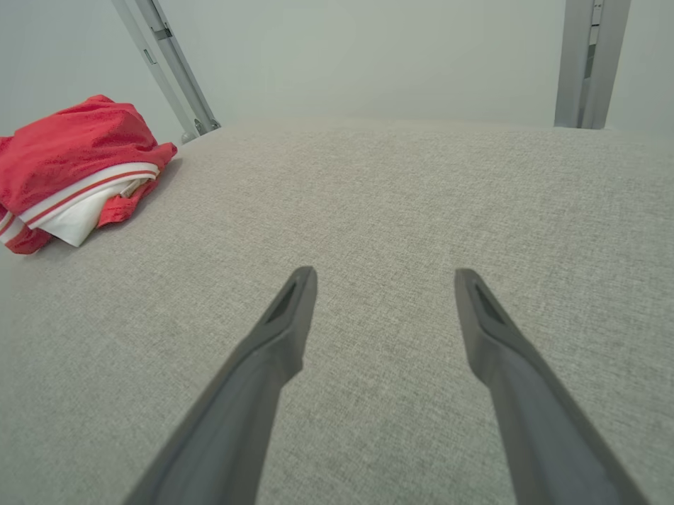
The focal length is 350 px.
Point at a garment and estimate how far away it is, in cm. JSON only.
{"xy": [66, 174], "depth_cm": 31.5}
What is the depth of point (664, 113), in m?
0.491
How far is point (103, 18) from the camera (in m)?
0.759
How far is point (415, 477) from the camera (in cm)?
13.0
